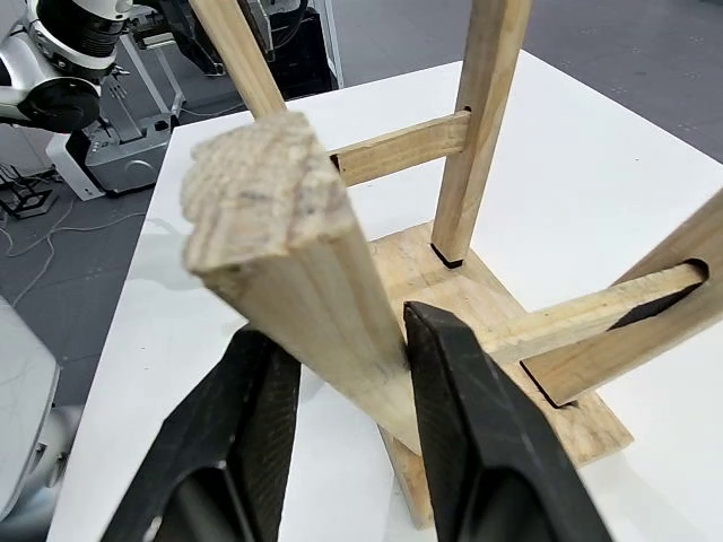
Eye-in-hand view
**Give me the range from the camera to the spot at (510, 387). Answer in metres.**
Around 0.062 metres

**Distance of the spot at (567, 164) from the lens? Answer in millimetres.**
Around 407 millimetres

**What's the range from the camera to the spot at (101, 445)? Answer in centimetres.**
Around 28.1 centimetres

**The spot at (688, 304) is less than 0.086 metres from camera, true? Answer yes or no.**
No

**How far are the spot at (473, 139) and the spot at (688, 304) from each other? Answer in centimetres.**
Around 14.0 centimetres

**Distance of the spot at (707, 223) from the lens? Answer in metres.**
Around 0.122 metres

